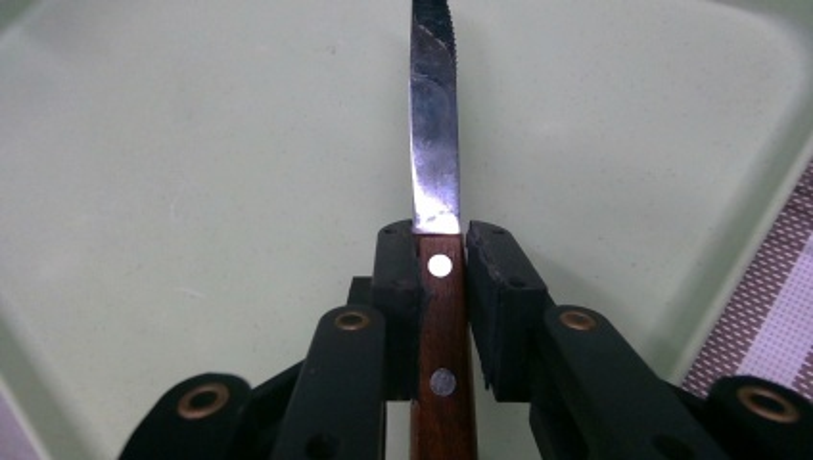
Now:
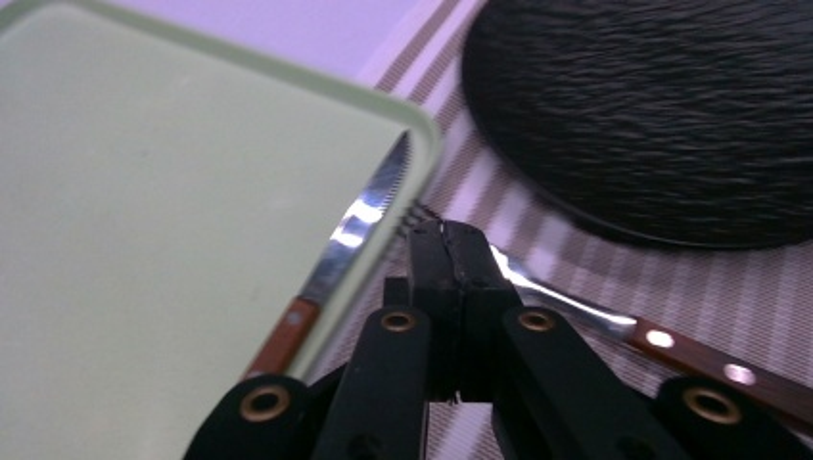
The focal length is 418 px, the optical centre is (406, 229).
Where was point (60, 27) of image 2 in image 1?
out of view
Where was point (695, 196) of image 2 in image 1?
out of view
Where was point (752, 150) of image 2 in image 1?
out of view
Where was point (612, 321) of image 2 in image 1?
out of view
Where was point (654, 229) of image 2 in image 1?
out of view
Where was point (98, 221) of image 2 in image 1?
[282, 137]
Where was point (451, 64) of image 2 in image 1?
out of view
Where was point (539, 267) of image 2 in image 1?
out of view
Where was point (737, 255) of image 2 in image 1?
out of view
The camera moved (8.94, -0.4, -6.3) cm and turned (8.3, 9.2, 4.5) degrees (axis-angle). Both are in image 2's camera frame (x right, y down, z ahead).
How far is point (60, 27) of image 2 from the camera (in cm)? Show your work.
Match in image 1: out of view, so can't triangulate
Depth ≈ 33.0 cm
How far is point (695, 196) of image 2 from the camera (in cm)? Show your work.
Match in image 1: out of view, so can't triangulate
Depth ≈ 18.2 cm
